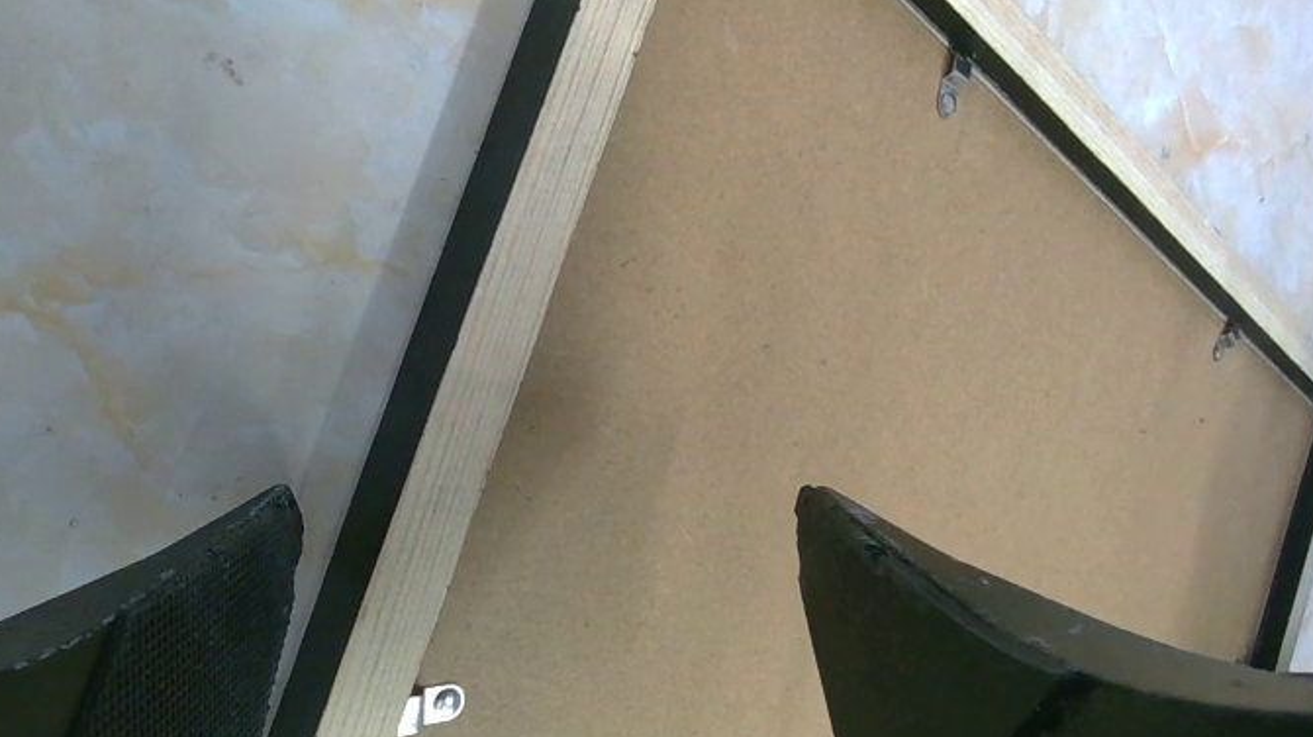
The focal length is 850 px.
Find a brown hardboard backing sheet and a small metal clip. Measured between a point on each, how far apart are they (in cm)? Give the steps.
Brown hardboard backing sheet: pixel (867, 312), depth ≈ 22.8 cm
Small metal clip: pixel (959, 71), depth ≈ 22.4 cm
Gap in the image plane ≈ 6.8 cm
Depth gap = 22.8 - 22.4 = 0.4 cm
Total distance = sqrt(gap in the image plane^2 + depth gap^2) = sqrt(6.8^2 + 0.4^2) = 6.8 cm
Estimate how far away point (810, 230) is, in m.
0.21
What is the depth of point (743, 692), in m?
0.22
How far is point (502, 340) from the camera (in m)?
0.16
